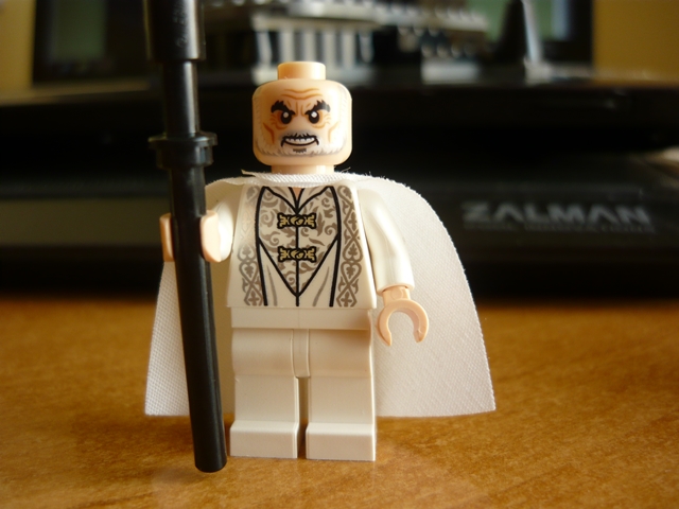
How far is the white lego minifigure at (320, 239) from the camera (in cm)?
6.7
